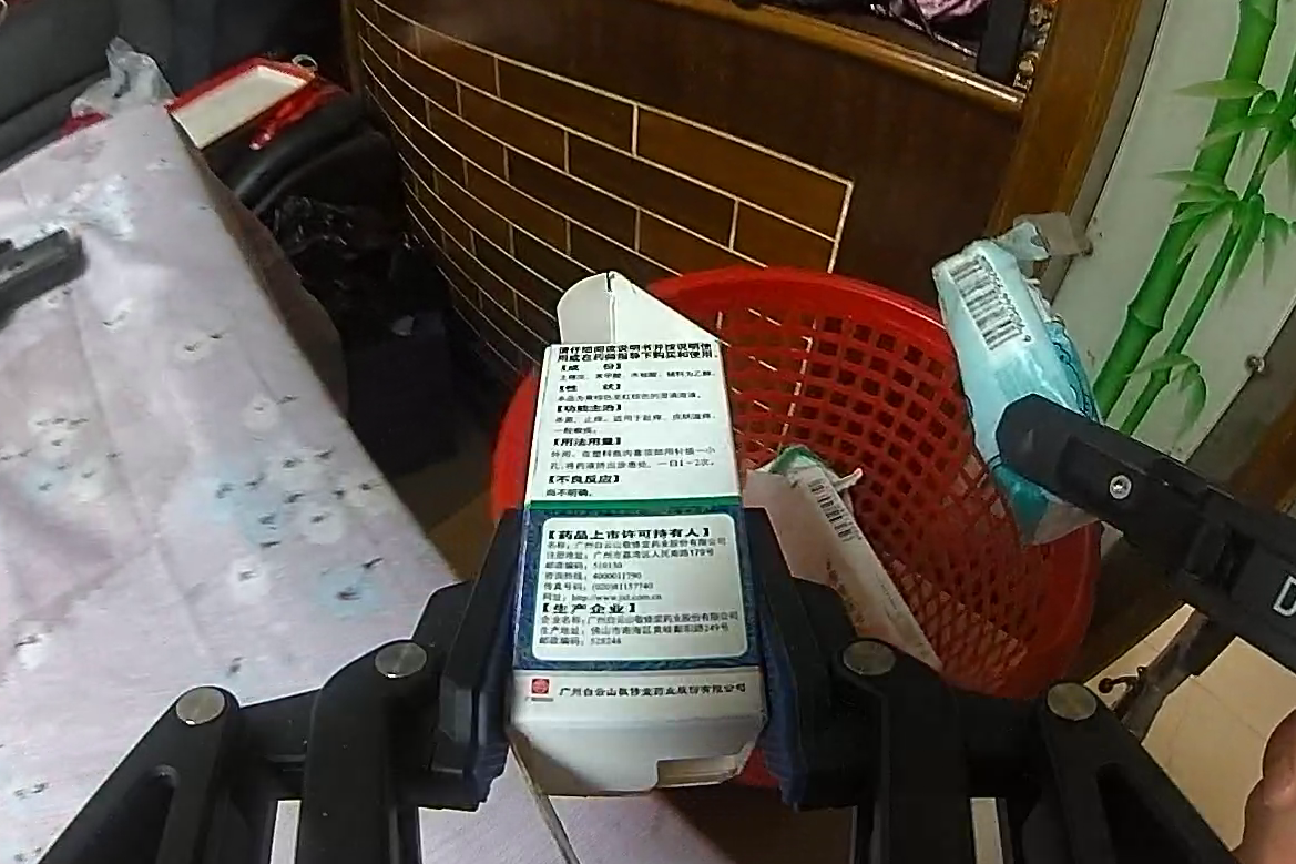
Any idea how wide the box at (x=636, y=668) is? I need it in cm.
Around 3.3 centimeters

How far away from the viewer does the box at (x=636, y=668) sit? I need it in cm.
Around 8.0 centimeters

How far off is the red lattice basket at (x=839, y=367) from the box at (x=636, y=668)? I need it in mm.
Around 240 millimeters

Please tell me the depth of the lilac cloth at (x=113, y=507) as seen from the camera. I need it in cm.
Around 21.8 centimeters

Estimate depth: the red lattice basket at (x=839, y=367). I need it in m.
Around 0.299 meters

